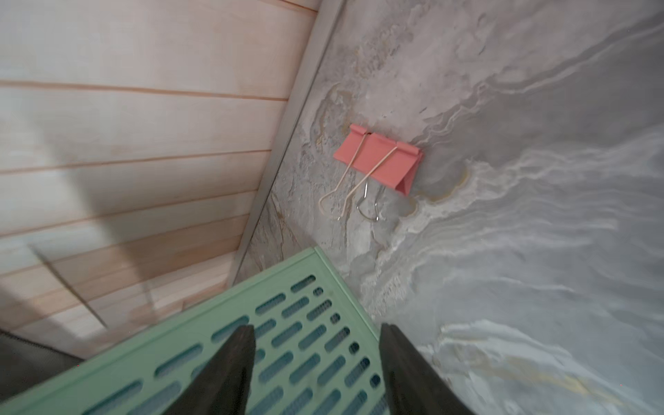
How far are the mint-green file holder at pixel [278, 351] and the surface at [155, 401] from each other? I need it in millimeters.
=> 69 mm
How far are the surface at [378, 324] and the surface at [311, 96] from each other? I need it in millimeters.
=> 181 mm
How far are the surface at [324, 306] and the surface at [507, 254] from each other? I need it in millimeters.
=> 130 mm
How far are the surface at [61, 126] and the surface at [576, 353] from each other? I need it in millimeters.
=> 321 mm
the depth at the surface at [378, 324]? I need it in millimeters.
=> 189 mm
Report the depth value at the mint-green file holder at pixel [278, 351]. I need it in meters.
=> 0.159 m
